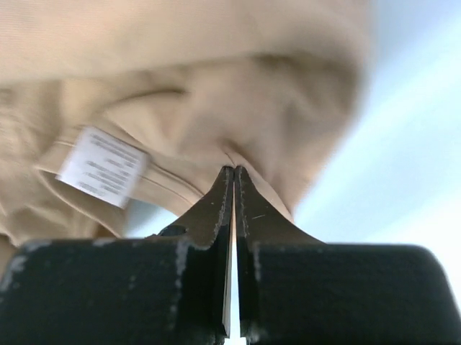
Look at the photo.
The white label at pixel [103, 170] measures 32 mm across.
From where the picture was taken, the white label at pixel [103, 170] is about 131 mm away.
